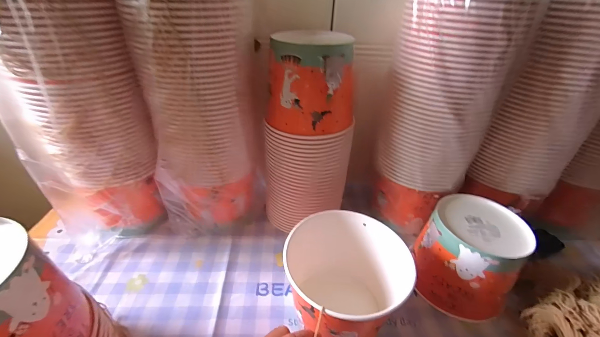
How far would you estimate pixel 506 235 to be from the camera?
400 mm

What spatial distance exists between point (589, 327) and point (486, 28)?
16.68 inches

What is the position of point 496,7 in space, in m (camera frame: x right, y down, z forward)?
(0.233, -0.191, 0.320)

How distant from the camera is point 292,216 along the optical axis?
53.1 cm

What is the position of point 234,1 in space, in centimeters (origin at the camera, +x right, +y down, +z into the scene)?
(-8.3, -21.1, 34.1)

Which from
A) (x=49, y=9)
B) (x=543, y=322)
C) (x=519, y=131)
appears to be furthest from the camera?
(x=519, y=131)

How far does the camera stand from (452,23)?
1.110ft

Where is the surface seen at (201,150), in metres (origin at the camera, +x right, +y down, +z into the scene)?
(-0.154, -0.028, 0.424)

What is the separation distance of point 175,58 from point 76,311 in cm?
30.6

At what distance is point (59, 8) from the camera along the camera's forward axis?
312 mm

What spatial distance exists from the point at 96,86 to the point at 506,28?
0.54 metres

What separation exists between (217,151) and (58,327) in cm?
27.0

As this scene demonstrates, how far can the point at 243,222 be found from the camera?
0.55 m

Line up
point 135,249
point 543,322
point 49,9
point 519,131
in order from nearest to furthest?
point 49,9 → point 543,322 → point 519,131 → point 135,249

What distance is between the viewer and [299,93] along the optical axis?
400mm

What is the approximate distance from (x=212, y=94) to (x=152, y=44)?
0.09 metres

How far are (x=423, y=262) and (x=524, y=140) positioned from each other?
0.26 m

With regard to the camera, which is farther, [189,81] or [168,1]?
[189,81]

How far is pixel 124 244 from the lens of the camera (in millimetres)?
510

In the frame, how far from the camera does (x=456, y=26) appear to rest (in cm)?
33.7

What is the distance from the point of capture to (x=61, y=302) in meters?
0.27

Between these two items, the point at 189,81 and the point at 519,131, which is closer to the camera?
the point at 189,81
